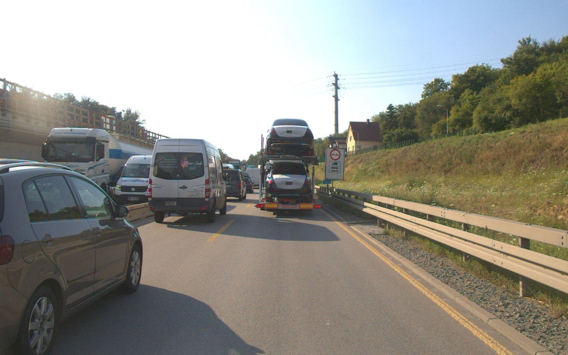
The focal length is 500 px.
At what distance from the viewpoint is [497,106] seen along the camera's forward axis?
7212 centimetres

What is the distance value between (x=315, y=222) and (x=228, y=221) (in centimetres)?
297

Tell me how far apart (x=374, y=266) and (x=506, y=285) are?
2.25 metres

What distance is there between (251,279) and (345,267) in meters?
1.88

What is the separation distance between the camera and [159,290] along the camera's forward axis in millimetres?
6703

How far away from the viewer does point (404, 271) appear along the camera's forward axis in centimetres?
820

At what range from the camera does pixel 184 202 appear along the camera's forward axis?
15.1 meters

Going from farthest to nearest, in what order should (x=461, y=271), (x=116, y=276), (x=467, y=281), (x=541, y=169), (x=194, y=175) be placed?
1. (x=541, y=169)
2. (x=194, y=175)
3. (x=461, y=271)
4. (x=467, y=281)
5. (x=116, y=276)

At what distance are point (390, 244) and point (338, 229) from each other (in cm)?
334

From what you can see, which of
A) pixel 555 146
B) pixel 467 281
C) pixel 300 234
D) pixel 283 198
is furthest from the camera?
pixel 555 146

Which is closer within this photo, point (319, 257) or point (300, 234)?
point (319, 257)

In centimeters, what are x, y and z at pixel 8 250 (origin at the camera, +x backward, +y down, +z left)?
(-349, 48, 191)

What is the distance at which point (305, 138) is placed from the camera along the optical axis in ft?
62.3

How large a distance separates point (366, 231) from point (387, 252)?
3.44 metres

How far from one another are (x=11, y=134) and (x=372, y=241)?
25.8 m

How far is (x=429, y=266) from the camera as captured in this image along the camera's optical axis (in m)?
8.40

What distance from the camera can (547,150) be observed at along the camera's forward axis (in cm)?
3769

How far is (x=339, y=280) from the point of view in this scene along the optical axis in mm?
7496

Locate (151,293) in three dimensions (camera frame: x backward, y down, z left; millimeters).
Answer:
(-6617, 1453, 1750)

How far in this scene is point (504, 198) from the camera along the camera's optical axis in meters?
26.8

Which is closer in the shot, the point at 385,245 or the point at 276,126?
the point at 385,245

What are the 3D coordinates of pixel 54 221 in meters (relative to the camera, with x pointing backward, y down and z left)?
(-4.38, 0.37, 2.00)

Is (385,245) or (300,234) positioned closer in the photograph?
(385,245)
